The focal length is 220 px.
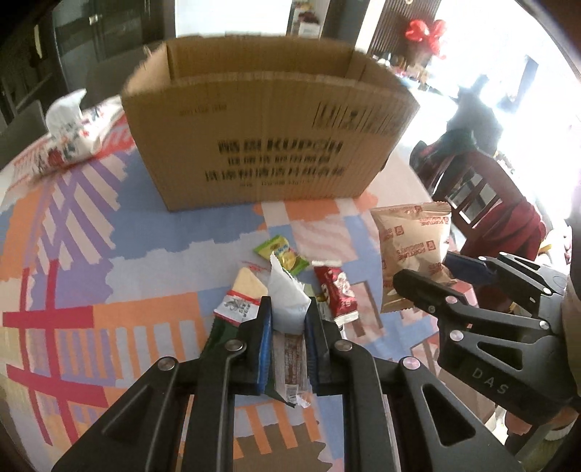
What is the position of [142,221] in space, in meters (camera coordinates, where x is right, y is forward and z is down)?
(-0.164, 0.214, -0.029)

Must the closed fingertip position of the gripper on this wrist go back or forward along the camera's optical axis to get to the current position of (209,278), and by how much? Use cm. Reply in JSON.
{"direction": "forward", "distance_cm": 7.0}

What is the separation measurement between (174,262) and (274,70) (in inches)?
9.95

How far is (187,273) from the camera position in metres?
0.199

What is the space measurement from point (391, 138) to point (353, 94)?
67 millimetres

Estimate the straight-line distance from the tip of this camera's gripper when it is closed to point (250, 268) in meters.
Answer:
0.089

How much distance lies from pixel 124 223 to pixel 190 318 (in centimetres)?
14.1

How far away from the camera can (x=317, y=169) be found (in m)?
0.204

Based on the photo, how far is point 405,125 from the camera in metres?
0.157

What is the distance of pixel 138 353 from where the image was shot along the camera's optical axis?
0.157 meters

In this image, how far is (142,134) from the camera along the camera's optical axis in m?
0.122

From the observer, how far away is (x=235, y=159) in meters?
0.173

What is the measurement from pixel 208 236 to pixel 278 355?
144 millimetres

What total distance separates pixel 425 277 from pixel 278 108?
0.491 feet

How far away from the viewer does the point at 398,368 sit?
62 mm

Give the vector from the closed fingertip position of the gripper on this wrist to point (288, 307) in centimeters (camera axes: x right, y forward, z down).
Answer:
(0.0, -3.1, -0.7)

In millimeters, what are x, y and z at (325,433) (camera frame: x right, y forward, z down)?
(34, 150, 172)

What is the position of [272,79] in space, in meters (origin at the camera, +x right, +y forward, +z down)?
(-0.010, 0.109, -0.103)

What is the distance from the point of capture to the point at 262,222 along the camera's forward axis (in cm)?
23.5

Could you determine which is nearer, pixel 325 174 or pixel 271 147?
pixel 271 147

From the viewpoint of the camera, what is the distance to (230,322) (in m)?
0.175

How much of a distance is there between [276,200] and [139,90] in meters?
0.183

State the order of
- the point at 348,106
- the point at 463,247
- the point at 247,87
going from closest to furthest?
the point at 247,87 → the point at 348,106 → the point at 463,247

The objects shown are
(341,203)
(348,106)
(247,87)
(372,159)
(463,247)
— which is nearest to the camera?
(247,87)

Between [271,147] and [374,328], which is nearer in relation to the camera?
[271,147]

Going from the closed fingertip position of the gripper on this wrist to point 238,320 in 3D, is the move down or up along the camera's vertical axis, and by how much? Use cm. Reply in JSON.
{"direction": "down", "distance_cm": 2.6}
